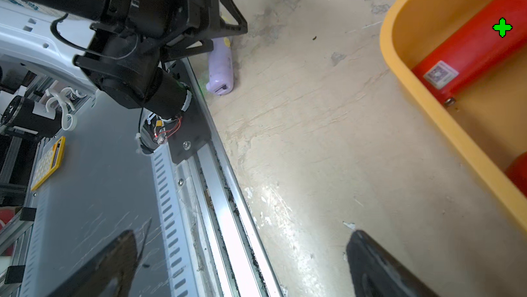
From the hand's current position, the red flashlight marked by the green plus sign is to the right.
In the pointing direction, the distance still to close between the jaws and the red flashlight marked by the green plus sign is 97 mm.
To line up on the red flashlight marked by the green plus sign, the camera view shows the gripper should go up.
